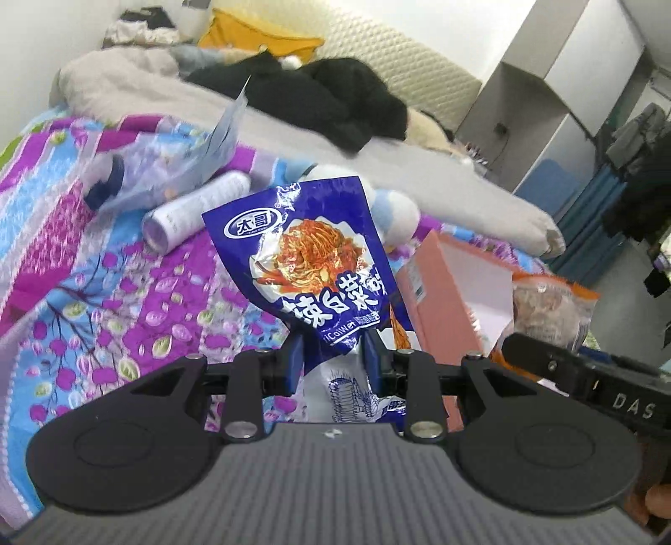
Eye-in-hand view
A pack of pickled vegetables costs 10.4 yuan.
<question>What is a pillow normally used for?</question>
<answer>Resting the head while sleeping</answer>
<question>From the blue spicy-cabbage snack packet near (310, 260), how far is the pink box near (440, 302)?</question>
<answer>That's roughly 31.3 cm.</answer>
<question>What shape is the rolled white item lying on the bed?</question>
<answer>It is roughly cylindrical.</answer>
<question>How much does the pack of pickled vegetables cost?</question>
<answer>It costs 10.4 yuan.</answer>
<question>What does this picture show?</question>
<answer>A black gripper holds a blue food packet in front of a messy bed with a colourful floral cover, with clothes and other items scattered around.</answer>
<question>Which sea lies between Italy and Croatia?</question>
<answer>The Adriatic Sea</answer>
